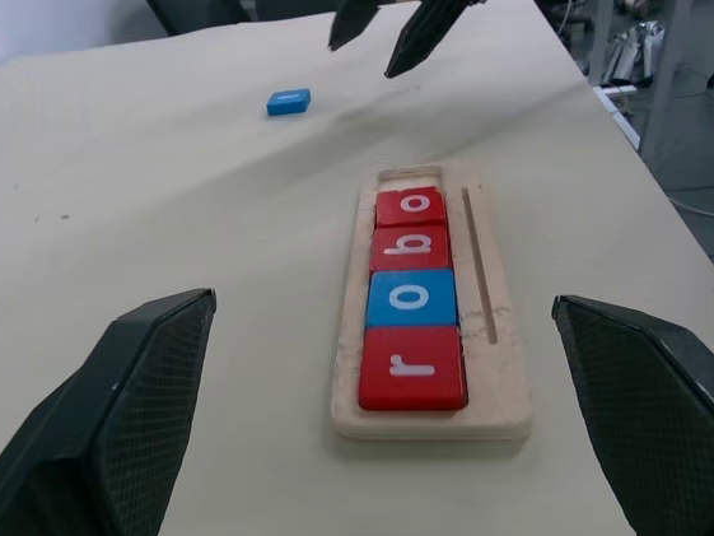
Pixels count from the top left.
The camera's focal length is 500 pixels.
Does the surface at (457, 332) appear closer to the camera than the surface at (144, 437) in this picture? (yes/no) No.
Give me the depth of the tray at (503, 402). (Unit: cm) ~16.3cm.
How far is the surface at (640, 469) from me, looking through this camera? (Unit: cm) ~7.4cm.
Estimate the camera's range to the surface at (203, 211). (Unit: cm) ~31.1cm.
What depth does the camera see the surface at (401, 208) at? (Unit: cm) ~25.5cm.
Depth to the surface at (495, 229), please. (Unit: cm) ~25.0cm.
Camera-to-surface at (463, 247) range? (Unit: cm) ~22.8cm.
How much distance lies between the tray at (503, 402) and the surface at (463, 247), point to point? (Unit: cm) ~8.4cm.
